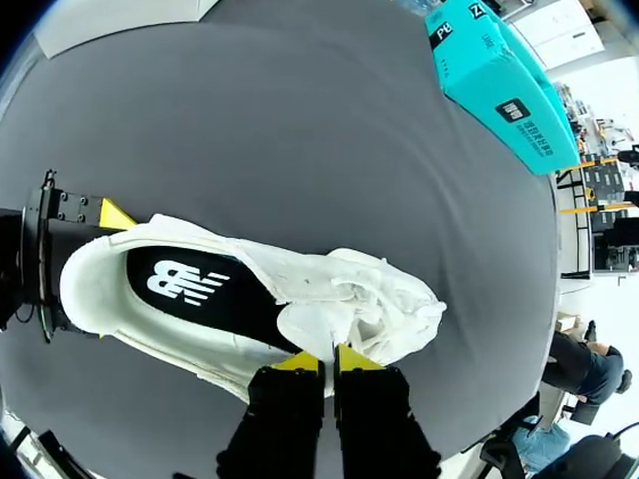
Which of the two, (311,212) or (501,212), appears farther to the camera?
(501,212)

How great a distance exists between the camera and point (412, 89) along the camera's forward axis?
0.936 ft

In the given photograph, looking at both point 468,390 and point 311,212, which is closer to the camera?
point 311,212

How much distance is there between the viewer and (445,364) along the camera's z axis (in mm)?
269

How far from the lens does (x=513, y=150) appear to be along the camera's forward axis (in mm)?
378

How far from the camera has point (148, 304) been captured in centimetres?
13.9

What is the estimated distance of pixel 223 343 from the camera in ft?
0.518

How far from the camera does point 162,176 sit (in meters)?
0.181

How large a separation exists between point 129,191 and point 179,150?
0.062 meters

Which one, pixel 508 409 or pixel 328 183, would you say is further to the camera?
pixel 508 409

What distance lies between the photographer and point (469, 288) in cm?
29.0

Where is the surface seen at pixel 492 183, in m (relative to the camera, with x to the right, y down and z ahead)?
(0.301, -0.105, 0.332)

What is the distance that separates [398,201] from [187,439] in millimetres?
361

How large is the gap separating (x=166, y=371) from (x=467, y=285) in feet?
1.254

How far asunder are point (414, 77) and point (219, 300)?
0.392 meters

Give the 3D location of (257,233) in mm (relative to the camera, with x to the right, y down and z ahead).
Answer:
(-54, -5, 206)

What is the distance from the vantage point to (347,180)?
9.39 inches
